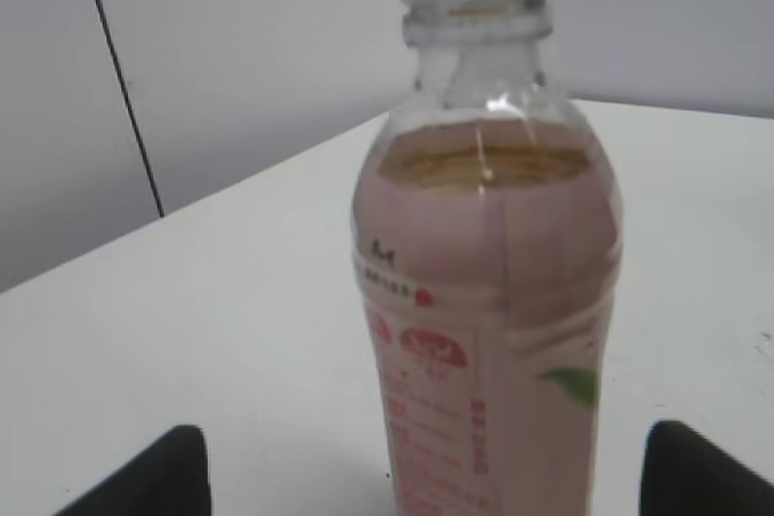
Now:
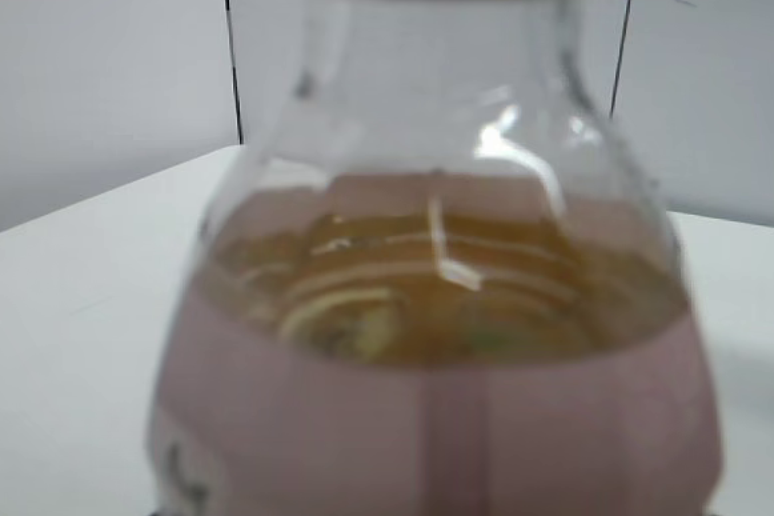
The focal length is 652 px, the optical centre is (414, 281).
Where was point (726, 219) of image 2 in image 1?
out of view
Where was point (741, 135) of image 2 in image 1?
out of view
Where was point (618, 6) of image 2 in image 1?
out of view
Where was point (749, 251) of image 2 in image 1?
out of view
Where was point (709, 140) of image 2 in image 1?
out of view
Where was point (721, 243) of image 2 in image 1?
out of view
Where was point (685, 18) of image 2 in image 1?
out of view
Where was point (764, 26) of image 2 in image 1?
out of view
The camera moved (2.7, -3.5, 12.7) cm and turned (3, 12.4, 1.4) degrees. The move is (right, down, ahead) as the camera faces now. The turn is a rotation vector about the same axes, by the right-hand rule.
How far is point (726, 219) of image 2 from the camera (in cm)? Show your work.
Same point in image 1: out of view, so can't triangulate
Estimated depth: about 44.4 cm
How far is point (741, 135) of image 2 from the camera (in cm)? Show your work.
Same point in image 1: out of view, so can't triangulate
Estimated depth: about 42.0 cm
